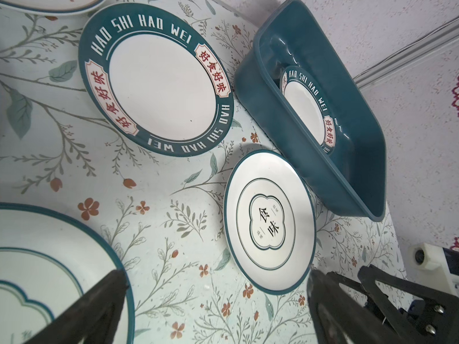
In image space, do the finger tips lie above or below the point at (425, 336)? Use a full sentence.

In the image, the finger tips are above the point at (425, 336).

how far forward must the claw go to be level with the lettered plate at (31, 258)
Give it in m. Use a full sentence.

The fingertips would draw level with the lettered plate at (31, 258) after a forward move of 0.04 meters.

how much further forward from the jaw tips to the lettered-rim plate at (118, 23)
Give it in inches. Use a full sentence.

Counting only the direction the gripper points, the lettered-rim plate at (118, 23) is ahead of the jaw tips by 8 inches.

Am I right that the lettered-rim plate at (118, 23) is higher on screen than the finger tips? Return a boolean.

True.

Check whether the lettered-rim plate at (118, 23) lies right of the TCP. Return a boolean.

false

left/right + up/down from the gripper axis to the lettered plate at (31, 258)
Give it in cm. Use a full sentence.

The alignment correction needed for the lettered plate at (31, 258) in gripper coordinates is 14 centimeters left and 3 centimeters down.

